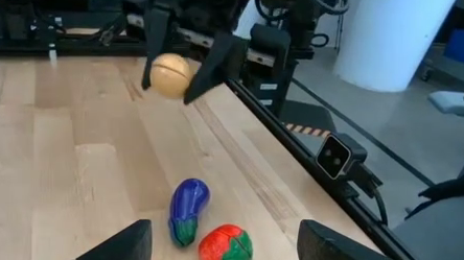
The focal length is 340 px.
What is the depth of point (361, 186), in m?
0.384
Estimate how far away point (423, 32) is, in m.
2.739
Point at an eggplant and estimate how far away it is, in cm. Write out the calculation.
Location: (190, 199)
Endpoints: (174, 242), (197, 180)
Apparent span = √((197 − 174)² + (242 − 180)²) = 66 px
Actual span ≈ 6.6 cm
Depth = focal length × actual span ÷ apparent span = 340 × 6.6 ÷ 66 = 34.0 cm
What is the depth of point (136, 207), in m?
0.346
